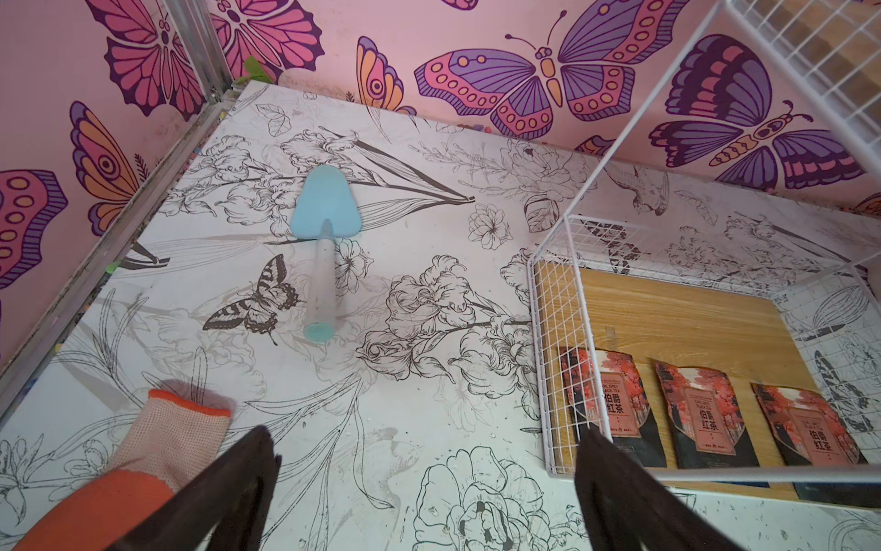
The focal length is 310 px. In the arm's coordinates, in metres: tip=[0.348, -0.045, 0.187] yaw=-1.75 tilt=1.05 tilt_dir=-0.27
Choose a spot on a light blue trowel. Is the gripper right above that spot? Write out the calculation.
Light blue trowel: pixel (326, 219)
Spot straight below the gripper: (392, 468)
Error right in the picture ~ -0.084 m
Error up in the picture ~ 0.215 m
Picture right, in the arm's axes = (cos(yaw), sin(yaw)) = (cos(-1.75), sin(-1.75)) = (-0.178, -0.984)
Picture up, in the arm's axes = (-sin(yaw), cos(yaw)) = (0.984, -0.178)
Move = error right * picture right + error up * picture up = -0.084 * (-0.178, -0.984) + 0.215 * (0.984, -0.178) = (0.227, 0.044) m
Target = tip + move = (0.348, -0.045) + (0.227, 0.044) = (0.575, -0.001) m
Distance to move = sqrt(0.227**2 + 0.044**2) = 0.231 m
Lined up (within 0.02 m)? 0.231 >= 0.02, so no
